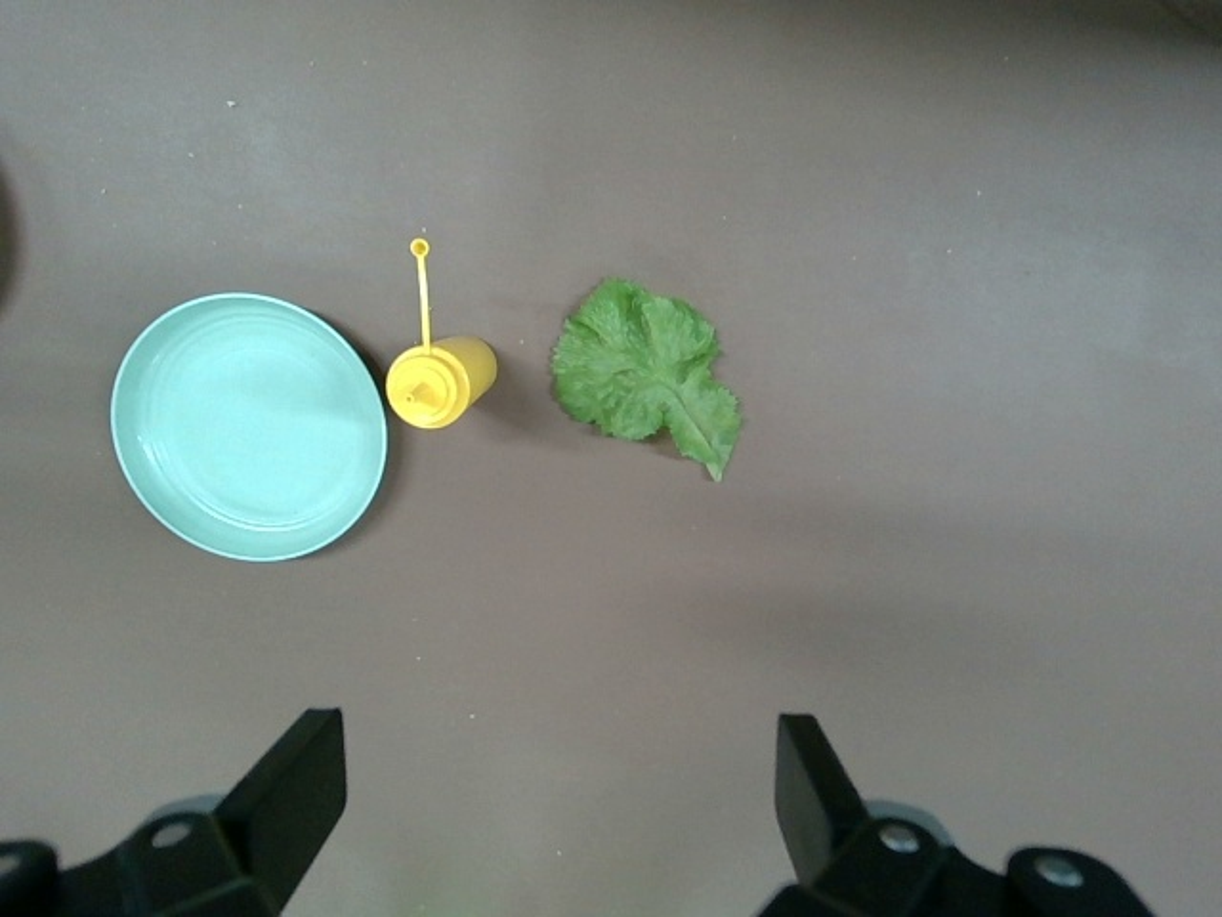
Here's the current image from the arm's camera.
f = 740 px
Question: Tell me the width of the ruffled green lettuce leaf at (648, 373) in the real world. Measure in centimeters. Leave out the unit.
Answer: 14.3

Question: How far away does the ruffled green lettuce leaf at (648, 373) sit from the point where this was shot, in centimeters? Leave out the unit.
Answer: 53.4

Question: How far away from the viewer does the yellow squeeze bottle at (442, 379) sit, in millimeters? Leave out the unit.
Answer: 401

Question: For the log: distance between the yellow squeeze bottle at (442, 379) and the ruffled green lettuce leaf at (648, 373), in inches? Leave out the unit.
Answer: 7.0

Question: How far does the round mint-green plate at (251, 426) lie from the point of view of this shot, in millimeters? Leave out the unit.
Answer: 554

